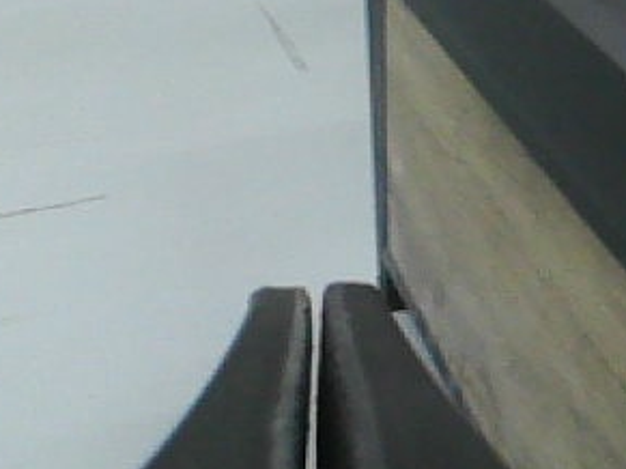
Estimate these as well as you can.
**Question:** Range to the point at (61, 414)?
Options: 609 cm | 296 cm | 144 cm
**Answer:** 144 cm

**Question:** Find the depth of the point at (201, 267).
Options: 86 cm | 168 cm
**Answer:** 168 cm

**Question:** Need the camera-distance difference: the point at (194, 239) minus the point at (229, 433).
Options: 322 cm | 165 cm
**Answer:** 165 cm

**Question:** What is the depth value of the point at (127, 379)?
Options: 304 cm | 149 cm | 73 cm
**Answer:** 149 cm

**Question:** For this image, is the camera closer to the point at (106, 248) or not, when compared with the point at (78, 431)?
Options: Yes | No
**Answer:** No

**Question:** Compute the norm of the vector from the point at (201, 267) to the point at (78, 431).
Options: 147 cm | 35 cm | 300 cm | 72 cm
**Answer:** 35 cm

